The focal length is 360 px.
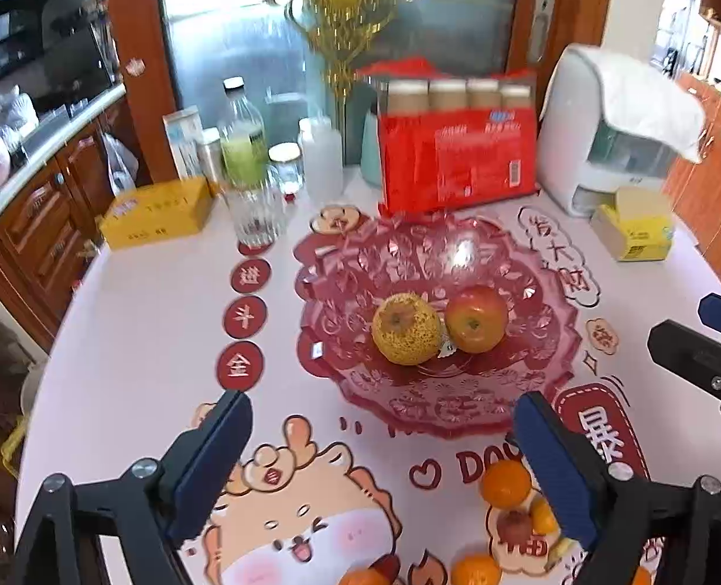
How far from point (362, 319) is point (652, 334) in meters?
0.296

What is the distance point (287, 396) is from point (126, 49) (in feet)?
2.013

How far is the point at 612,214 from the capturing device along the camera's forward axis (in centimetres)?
47.5

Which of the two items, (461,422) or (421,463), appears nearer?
(461,422)

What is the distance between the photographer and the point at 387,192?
1.643 feet

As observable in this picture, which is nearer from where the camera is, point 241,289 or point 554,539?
point 554,539

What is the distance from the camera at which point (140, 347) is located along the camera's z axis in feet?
1.243

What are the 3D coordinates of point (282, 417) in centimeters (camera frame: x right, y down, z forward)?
(-7.6, 12.1, 32.8)

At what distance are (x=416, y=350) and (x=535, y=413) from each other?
9.08 inches

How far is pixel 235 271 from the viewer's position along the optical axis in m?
0.461

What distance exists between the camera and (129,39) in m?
0.395

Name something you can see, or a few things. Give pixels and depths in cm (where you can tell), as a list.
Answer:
- cloth [639,94]: 35.6 cm
- yellow pear [406,328]: 32.9 cm
- yellow tin [157,211]: 48.6 cm
- red apple [476,318]: 34.0 cm
- pink glass fruit bowl [439,410]
- drinking glass [258,215]

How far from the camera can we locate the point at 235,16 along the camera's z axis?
437mm

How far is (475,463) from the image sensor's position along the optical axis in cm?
29.5

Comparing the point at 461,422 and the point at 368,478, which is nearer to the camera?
the point at 461,422

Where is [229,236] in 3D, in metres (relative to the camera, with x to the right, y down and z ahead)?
(-0.197, -0.085, 0.510)

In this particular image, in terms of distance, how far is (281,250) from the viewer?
0.487 meters

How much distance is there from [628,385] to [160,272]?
2.095 feet
